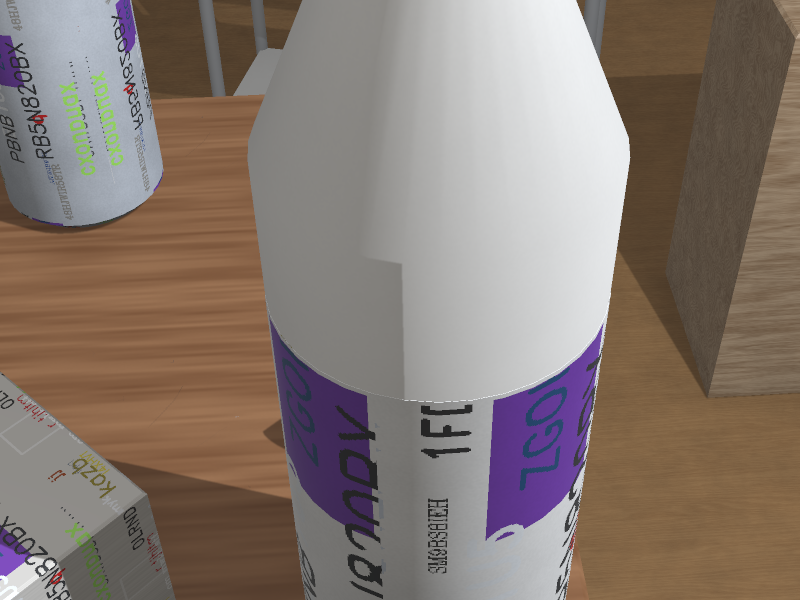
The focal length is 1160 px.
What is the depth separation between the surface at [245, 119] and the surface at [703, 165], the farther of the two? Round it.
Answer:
Roughly 103 centimetres.
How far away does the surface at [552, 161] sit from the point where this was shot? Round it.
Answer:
Roughly 20 centimetres.
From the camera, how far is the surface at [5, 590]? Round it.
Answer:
Roughly 29 centimetres.
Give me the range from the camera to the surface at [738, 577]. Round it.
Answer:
Roughly 142 centimetres.
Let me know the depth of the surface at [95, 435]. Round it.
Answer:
Roughly 42 centimetres.
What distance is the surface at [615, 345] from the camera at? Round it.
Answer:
Roughly 172 centimetres.
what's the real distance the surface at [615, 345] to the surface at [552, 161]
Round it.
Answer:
Roughly 155 centimetres.
